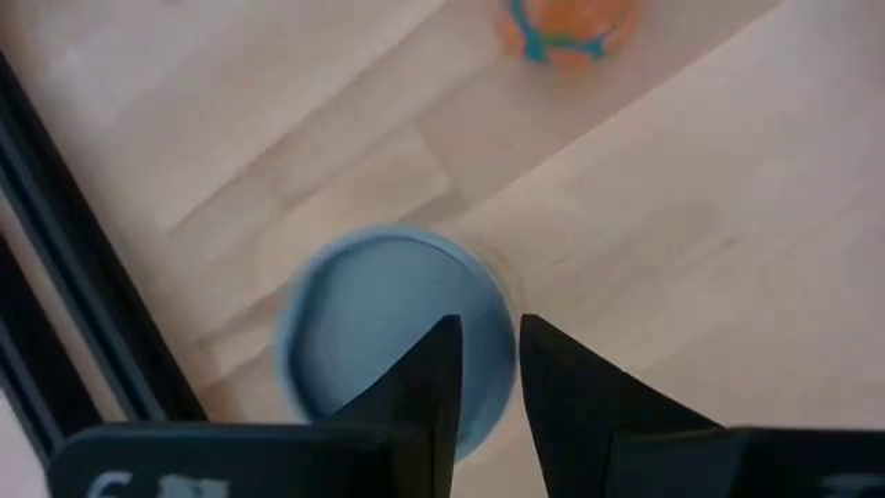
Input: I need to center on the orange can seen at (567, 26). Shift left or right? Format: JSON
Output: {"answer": "right"}
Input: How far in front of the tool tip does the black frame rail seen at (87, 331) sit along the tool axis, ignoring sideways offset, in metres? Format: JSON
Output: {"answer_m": 0.082}
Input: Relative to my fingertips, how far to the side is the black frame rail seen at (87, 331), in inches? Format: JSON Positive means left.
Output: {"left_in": 6.9}
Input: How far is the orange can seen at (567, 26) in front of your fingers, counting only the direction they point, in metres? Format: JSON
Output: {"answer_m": 0.108}
